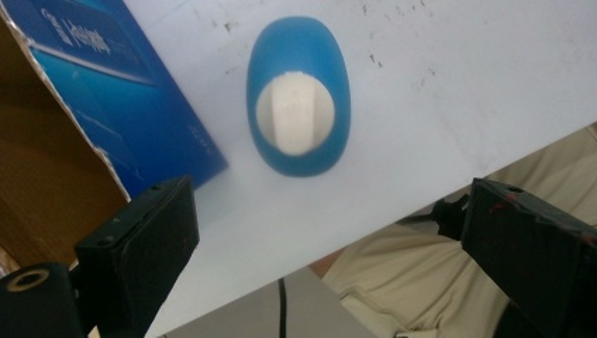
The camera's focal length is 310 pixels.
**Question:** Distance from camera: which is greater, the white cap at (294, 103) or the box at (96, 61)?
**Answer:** the box

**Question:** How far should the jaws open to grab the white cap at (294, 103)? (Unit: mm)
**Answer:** 33 mm

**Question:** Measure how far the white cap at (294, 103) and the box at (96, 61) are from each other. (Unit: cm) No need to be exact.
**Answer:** 16 cm

